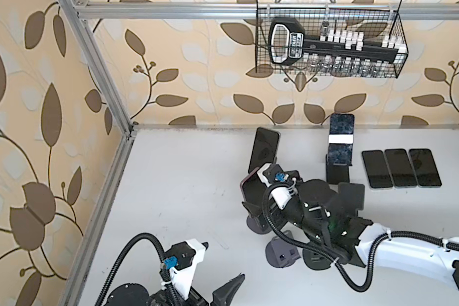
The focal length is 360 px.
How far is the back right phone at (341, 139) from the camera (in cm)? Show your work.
True size ≈ 15.4 cm
Opposite edges: (339, 166), (343, 112)
Apparent size = √((343 − 339)² + (166 − 112)²) = 54 px
Distance from the camera = focal length × true size ÷ apparent size = 360 × 15.4 ÷ 54 = 102.7 cm
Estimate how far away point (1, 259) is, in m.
0.721
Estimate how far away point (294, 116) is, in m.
1.245
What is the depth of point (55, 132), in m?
0.906
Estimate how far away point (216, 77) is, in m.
1.119
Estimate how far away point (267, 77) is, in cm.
111.7
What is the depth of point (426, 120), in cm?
124.8
